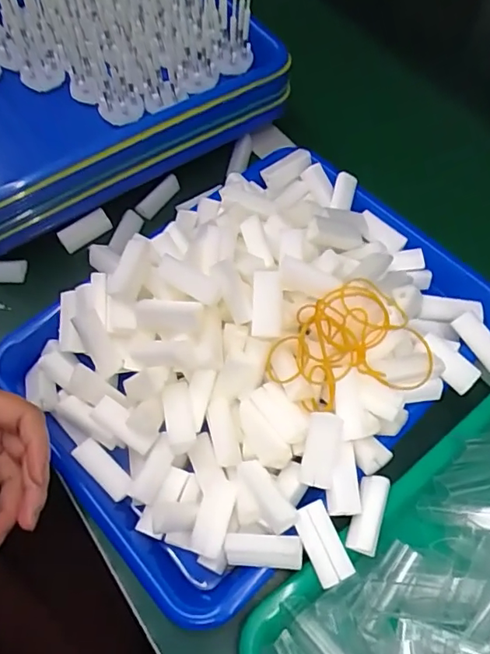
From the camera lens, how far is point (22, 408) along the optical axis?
0.969 ft

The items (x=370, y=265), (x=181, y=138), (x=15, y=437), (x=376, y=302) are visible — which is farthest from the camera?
(x=181, y=138)

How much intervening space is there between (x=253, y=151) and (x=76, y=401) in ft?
0.995

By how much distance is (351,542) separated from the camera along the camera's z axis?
31.6cm

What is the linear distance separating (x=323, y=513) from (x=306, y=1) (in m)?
0.736

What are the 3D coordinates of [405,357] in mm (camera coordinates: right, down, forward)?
(110, 21, 354)

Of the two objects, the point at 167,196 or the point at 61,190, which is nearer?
the point at 61,190

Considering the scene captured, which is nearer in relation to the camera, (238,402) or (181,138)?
(238,402)

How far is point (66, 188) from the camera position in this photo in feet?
1.347

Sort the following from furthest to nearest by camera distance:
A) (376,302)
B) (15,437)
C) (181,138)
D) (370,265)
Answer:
(181,138)
(370,265)
(376,302)
(15,437)

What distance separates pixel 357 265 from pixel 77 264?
24.1cm

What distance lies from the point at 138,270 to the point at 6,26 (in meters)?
0.284

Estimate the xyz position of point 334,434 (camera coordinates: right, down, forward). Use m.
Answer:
(0.057, 0.068, 0.331)

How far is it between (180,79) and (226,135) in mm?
62

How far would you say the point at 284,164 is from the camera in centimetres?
45.4

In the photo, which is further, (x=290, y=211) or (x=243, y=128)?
(x=243, y=128)

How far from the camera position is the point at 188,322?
34.5cm

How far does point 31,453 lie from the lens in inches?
11.38

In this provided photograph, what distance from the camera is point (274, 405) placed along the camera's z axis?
1.140ft

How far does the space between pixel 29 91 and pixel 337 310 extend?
0.352 metres

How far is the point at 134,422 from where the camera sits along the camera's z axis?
1.091 feet

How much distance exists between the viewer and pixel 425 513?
0.346 m

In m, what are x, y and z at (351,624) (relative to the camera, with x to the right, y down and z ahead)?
(0.063, 0.177, 0.309)
